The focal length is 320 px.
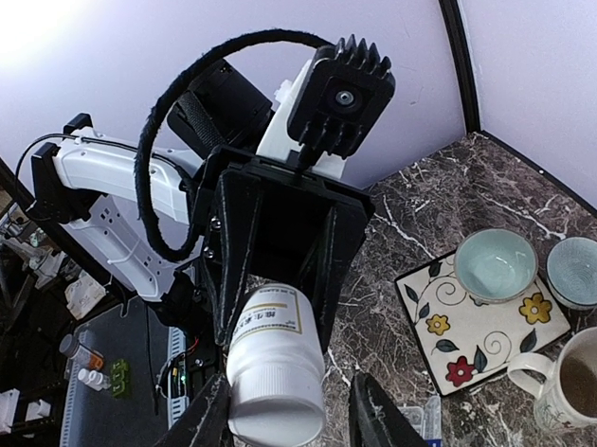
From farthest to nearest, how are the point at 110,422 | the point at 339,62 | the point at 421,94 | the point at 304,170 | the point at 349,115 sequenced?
the point at 421,94 → the point at 110,422 → the point at 304,170 → the point at 349,115 → the point at 339,62

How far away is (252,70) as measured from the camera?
55.9 cm

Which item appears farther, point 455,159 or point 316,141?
point 455,159

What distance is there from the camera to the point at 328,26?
0.54 m

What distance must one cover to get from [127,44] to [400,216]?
1.990ft

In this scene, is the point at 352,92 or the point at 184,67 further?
the point at 184,67

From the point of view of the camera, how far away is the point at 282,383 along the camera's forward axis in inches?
3.20

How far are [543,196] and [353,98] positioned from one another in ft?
1.83

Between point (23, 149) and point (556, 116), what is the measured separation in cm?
105.4

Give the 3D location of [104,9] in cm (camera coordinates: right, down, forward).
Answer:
(-34.1, -38.0, 41.7)

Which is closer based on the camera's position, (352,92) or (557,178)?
(352,92)

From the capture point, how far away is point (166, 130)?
57.3 cm

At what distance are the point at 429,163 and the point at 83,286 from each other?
1.00 metres

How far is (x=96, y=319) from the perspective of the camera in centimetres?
77.0

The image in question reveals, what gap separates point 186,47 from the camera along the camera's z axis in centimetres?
50.3

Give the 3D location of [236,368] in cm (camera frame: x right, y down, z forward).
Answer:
(-1.9, 4.4, 9.1)

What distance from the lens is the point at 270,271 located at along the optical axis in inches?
7.33

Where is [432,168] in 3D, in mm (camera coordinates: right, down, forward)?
(293, -121, 663)

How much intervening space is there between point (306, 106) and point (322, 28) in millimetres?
517

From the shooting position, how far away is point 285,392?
0.08 meters

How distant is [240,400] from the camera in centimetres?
7.8

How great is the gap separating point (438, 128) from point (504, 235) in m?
0.40

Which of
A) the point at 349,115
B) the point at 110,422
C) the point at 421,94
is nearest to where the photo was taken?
the point at 349,115
